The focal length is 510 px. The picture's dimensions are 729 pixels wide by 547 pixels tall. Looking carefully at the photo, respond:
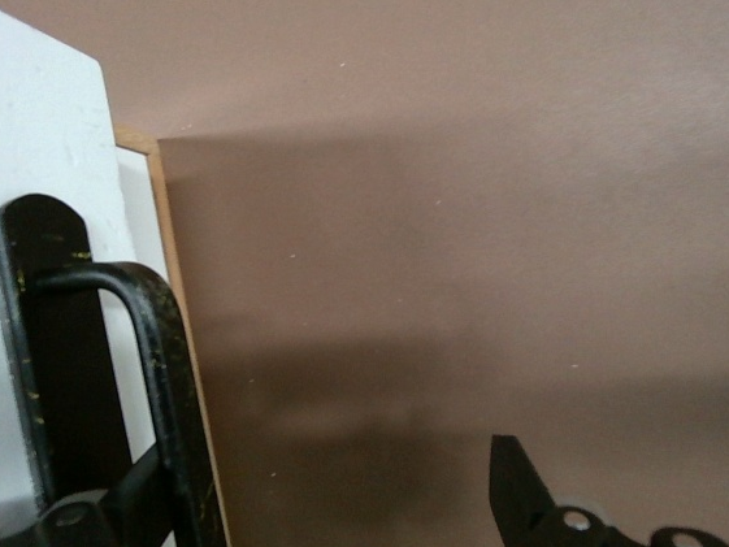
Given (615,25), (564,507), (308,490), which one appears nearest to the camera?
(564,507)

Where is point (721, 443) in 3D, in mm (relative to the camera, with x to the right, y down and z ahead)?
(172, 82, 236)

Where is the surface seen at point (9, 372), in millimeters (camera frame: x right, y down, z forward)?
(-96, 27, 137)

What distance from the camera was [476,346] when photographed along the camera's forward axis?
0.866 feet

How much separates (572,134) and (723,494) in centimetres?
18.9

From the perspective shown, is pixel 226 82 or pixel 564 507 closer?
pixel 564 507

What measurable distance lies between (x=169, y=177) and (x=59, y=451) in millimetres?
200

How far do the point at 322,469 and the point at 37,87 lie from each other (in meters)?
0.229

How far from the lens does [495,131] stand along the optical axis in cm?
25.7

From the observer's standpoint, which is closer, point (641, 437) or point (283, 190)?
point (641, 437)

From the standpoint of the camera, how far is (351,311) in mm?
280

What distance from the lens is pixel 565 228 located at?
0.820 feet

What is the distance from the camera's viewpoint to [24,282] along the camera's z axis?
0.139 meters

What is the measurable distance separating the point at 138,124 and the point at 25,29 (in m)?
0.148

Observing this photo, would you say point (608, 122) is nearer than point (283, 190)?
Yes

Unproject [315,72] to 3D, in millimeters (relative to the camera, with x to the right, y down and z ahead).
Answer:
(-27, -112, 279)

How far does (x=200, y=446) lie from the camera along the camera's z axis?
0.133m

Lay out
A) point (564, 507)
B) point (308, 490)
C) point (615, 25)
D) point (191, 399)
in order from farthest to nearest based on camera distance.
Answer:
point (308, 490), point (615, 25), point (191, 399), point (564, 507)

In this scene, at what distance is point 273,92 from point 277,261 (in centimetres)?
9.6

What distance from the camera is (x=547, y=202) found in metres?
0.252

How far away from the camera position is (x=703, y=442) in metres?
0.238

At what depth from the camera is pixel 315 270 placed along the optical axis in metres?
0.285

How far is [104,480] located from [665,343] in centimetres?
24.3
